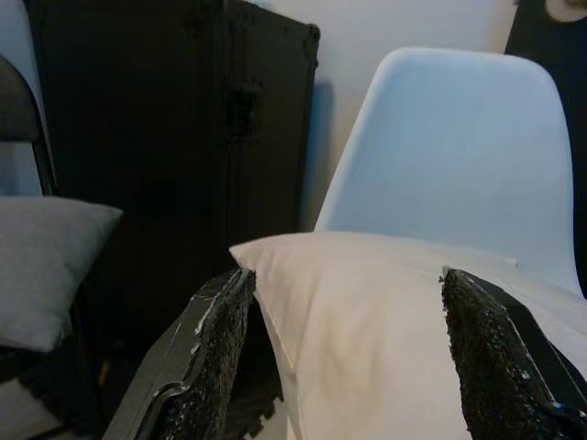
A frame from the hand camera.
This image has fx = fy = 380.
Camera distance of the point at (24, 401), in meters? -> ~0.859 meters
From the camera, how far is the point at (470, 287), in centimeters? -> ~9.4 centimeters
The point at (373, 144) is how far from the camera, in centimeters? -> ~49.4 centimeters
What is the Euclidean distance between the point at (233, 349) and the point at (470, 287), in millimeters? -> ~62 millimeters
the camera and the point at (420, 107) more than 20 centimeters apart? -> Yes
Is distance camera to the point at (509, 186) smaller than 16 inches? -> No
